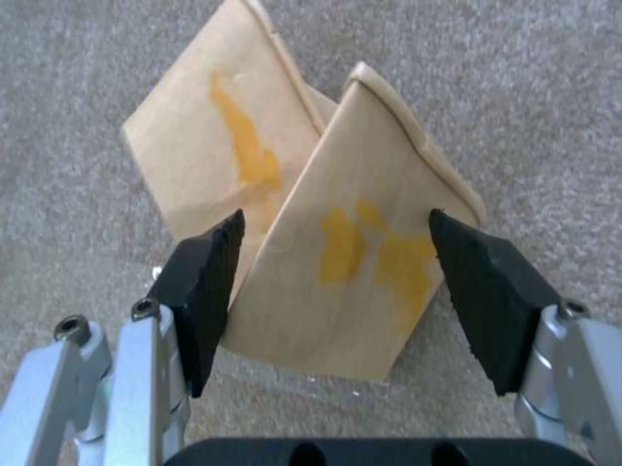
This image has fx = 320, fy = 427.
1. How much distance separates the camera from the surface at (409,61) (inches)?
7.3in.
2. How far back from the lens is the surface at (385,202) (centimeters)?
12.3cm.
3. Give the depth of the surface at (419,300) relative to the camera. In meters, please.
0.145m.
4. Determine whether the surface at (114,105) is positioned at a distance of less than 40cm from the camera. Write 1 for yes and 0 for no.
1
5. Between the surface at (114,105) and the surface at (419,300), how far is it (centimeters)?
24.6cm.
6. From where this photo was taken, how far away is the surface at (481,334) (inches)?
3.7in.
